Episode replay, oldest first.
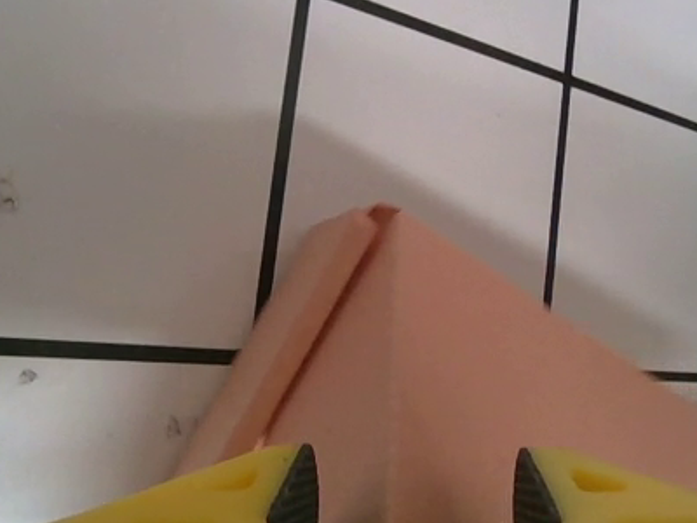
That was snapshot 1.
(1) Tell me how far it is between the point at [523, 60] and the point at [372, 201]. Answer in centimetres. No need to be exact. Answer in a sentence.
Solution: The distance from the point at [523, 60] to the point at [372, 201] is 8 cm.
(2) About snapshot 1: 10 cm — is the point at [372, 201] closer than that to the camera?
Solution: no
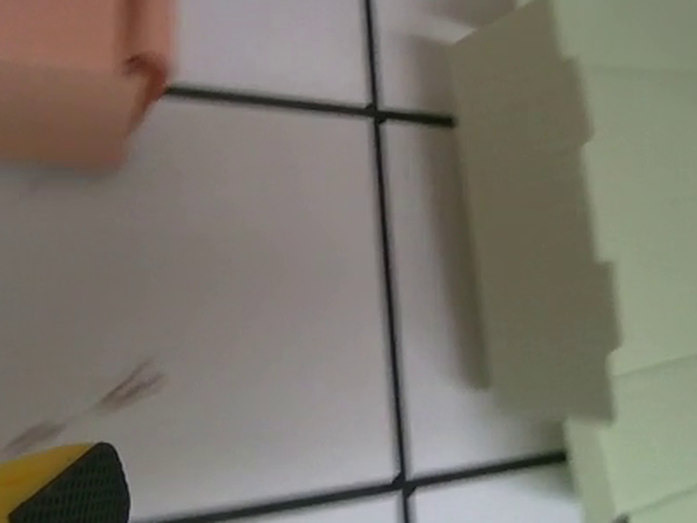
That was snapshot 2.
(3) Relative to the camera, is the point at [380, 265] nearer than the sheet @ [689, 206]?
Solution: yes
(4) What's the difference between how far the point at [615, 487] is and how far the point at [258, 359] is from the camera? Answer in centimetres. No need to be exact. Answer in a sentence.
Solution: Compared with the point at [258, 359], the point at [615, 487] is farther from the lens by 4 cm.
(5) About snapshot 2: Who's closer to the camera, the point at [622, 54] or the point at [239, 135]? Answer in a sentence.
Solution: Of the point at [239, 135] and the point at [622, 54], the one nearer the lens is the point at [239, 135].
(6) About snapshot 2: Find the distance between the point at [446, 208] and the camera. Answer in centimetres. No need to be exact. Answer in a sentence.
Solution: The z-distance from the camera to the point at [446, 208] is 20 cm.
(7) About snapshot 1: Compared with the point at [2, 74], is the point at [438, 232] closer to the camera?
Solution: no
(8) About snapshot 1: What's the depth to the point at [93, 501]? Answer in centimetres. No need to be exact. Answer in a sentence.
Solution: Seen from the camera, the point at [93, 501] lies at a depth of 16 cm.
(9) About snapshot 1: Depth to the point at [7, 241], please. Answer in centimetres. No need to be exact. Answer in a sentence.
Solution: Looking through the camera, the point at [7, 241] is about 15 cm away.
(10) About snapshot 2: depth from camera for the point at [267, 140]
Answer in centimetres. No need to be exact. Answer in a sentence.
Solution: The point at [267, 140] is at a depth of 18 cm.
